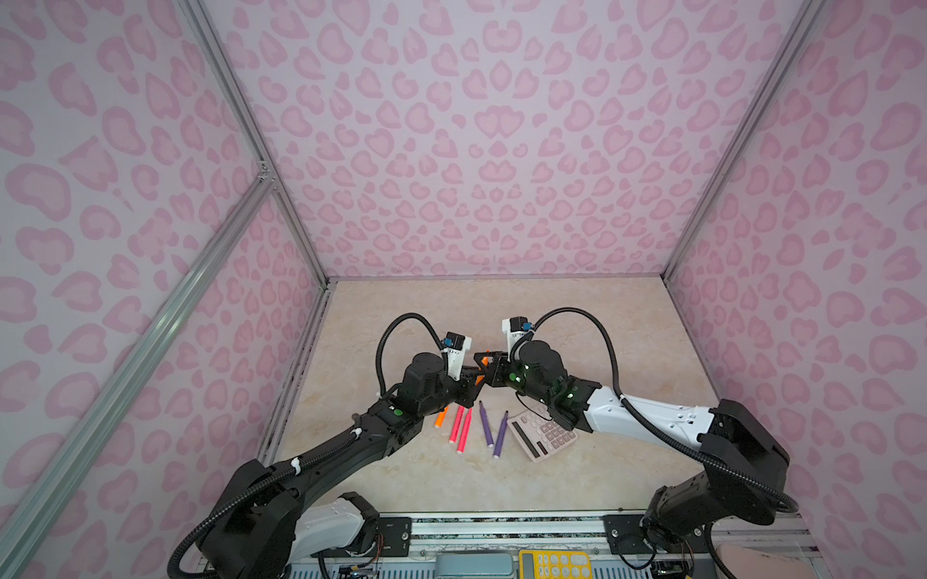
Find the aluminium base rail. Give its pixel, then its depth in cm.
(624, 531), 75.4 cm
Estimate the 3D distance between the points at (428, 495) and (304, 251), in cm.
81.6
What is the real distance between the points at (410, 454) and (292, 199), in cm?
76.9
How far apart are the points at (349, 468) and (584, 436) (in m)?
0.58
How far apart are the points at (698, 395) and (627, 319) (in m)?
0.28
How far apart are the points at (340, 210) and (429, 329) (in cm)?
58.5
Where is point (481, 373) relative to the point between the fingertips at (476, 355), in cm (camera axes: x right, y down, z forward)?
0.9, 3.3, -3.5
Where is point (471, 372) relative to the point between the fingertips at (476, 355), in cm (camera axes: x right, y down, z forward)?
-1.1, 2.4, -7.3
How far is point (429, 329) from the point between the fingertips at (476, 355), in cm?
16.0
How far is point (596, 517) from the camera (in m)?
0.78
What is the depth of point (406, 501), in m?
0.80
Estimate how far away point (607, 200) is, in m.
1.05
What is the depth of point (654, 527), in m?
0.66
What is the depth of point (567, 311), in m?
0.73
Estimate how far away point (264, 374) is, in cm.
95.7
